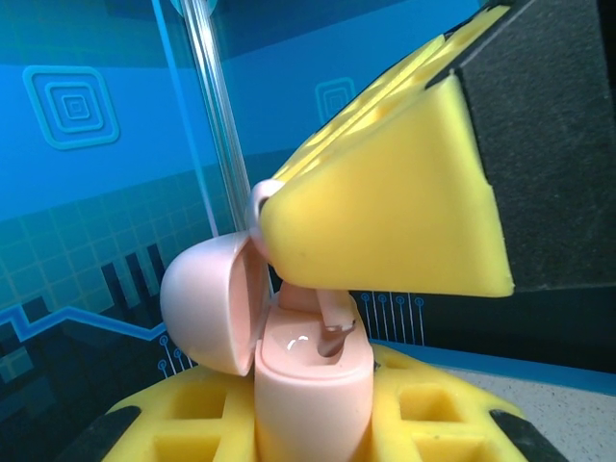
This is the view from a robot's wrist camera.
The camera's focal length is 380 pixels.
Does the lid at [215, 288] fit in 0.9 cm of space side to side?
no
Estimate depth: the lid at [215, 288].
6.3 cm
